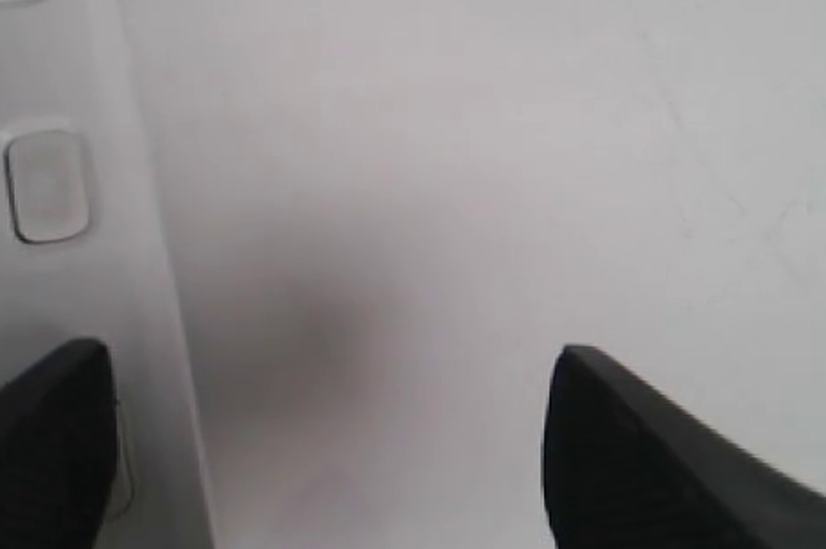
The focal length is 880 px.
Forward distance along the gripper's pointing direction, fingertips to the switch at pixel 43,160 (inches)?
1.2 in

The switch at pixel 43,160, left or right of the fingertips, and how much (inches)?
Left by 1.7 in

